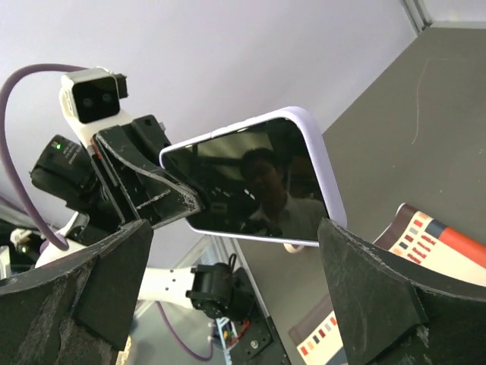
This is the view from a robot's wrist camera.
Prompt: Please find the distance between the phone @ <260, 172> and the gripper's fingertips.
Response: 34 millimetres

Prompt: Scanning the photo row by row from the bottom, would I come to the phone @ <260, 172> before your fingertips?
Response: no

